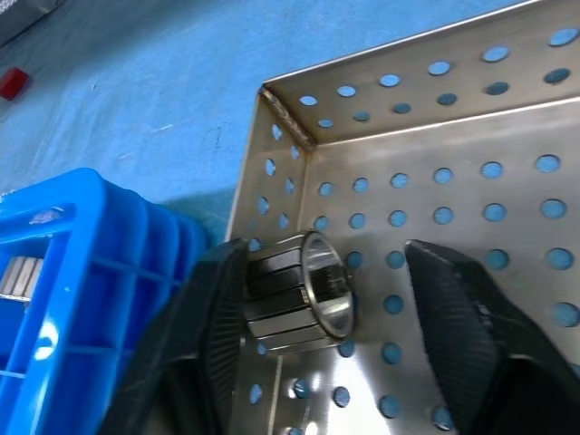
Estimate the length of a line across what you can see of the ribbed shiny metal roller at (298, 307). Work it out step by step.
Actual size ≈ 3.4 cm
Edges: (281, 241), (310, 349)
Size in the image = sqrt((310 - 281)^2 + (349 - 241)^2) = 112 px
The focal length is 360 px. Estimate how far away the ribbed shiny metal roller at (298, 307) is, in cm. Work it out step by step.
Depth = focal length * actual size / size in the image = 360 * 3.4 / 112 = 10.9 cm
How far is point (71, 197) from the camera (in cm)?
12.5
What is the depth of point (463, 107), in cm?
12.3
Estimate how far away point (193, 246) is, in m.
0.154
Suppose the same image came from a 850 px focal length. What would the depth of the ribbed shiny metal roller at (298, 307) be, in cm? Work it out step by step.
Depth = focal length * actual size / size in the image = 850 * 3.4 / 112 = 25.8 cm
